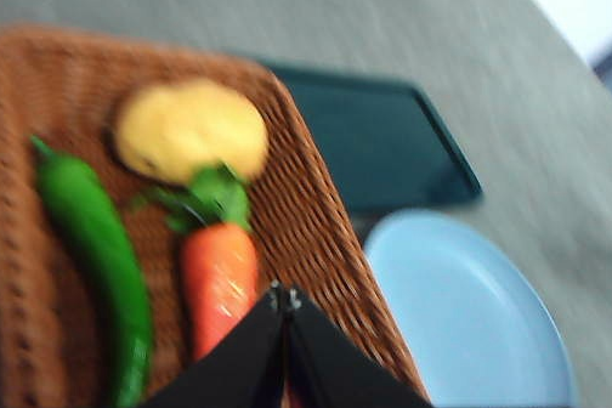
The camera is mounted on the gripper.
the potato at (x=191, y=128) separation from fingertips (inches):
8
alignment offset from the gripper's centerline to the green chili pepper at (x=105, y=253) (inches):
3 to the left, 2 down
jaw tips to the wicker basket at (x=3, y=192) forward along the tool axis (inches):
4
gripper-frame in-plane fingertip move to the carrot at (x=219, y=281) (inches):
1 to the left, 3 down
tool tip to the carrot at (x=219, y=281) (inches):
6
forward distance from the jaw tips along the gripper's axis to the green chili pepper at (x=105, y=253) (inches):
5
